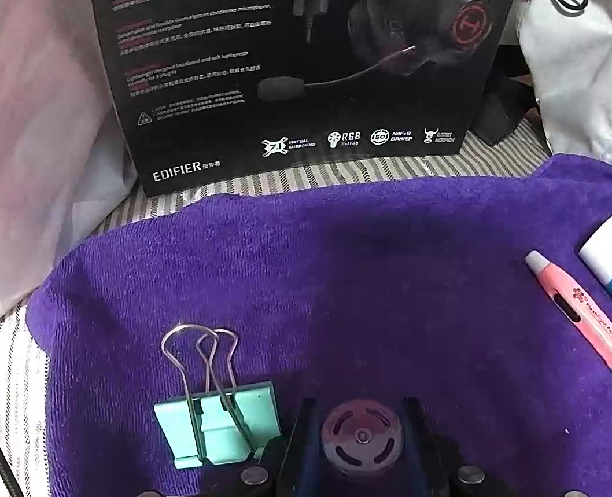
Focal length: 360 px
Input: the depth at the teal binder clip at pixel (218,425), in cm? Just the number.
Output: 10.4
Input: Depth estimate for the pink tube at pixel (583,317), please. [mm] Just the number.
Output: 132
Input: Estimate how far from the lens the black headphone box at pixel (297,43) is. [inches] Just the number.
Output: 6.0
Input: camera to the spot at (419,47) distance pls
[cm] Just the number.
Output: 16.4
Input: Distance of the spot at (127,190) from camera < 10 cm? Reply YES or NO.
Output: NO
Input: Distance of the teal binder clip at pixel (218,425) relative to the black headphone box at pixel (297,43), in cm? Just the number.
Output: 16.6
